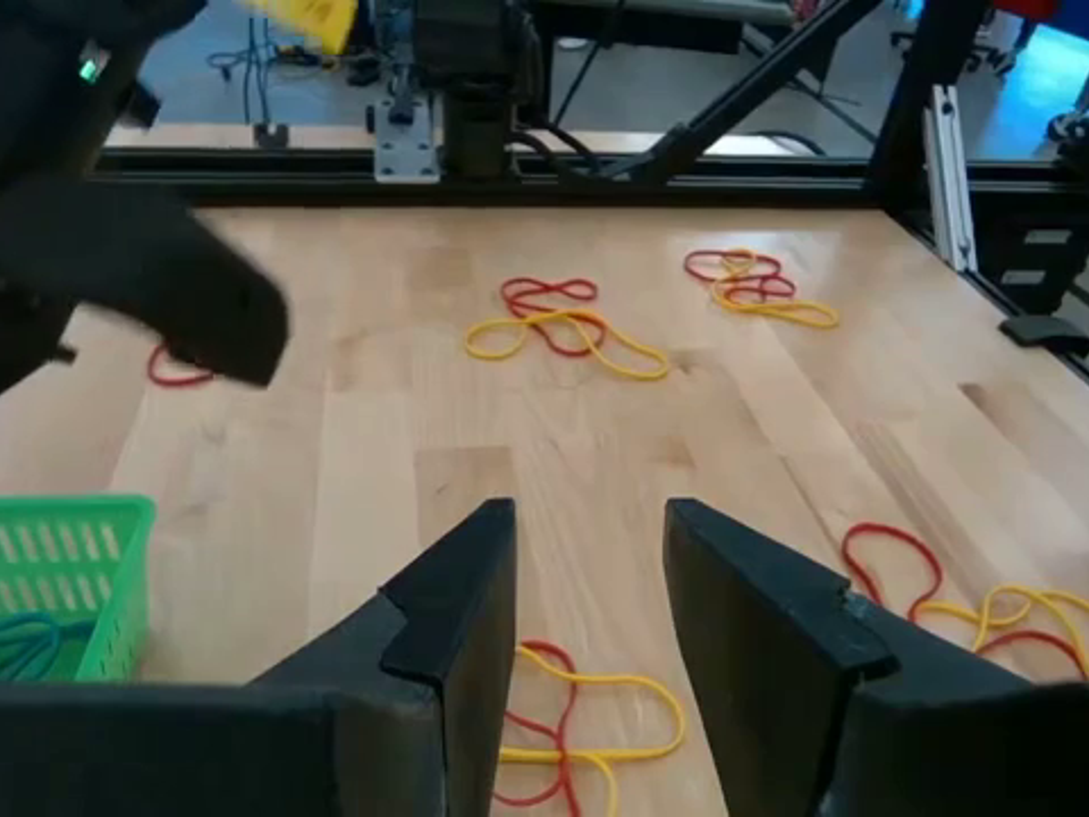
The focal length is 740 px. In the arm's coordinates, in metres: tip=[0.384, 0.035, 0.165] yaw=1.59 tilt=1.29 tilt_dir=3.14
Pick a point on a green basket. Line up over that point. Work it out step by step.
Green basket: pixel (46, 548)
Spot straight below the gripper: below the image
Gap right in the image ≈ -0.177 m
Gap up in the image ≈ 0.105 m
Image right, in the arm's axes = (cos(yaw), sin(yaw)) = (cos(1.59), sin(1.59)) = (-0.019, 1.000)
Image up, in the arm's axes = (-sin(yaw), cos(yaw)) = (-1.000, -0.019)
Move = gap right · image right + gap up · image up = -0.177 · (-0.019, 1.000) + 0.105 · (-1.000, -0.019) = (-0.102, -0.179) m
Goal = tip + move = (0.384, 0.035) + (-0.102, -0.179) = (0.282, -0.144) m
Length of the move = √((-0.102)² + (-0.179)²) = 0.206 m
Already lined up (within 0.02 m)? 0.206 ≥ 0.02, so no
